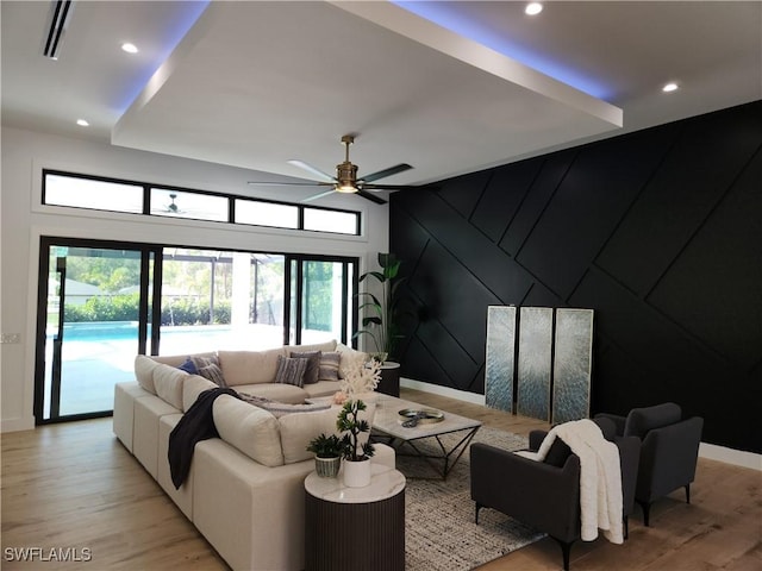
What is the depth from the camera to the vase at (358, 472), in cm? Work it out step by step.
Opposite edges: (356, 461), (356, 488)
True size across the line of sight ~ 14.5 cm
Size in pixels = 488 - 461 = 27 px
Focal length ~ 460 px
Depth = focal length * true size / size in pixels = 460 * 14.5 / 27 = 247.0 cm
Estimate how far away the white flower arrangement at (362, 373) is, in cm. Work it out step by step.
Opposite edges: (361, 353), (361, 397)
True size across the line of sight ~ 25.1 cm
Size in pixels = 397 - 353 = 44 px
Depth = focal length * true size / size in pixels = 460 * 25.1 / 44 = 262.4 cm
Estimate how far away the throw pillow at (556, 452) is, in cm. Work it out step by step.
Opposite edges: (564, 442), (548, 465)
True size across the line of sight ~ 17.1 cm
Size in pixels = sqrt((564 - 548)**2 + (465 - 442)**2) = 28 px
Depth = focal length * true size / size in pixels = 460 * 17.1 / 28 = 280.9 cm
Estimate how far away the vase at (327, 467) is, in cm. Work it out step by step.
Opposite edges: (314, 467), (340, 467)
True size across the line of sight ~ 14.3 cm
Size in pixels = 340 - 314 = 26 px
Depth = focal length * true size / size in pixels = 460 * 14.3 / 26 = 253.0 cm
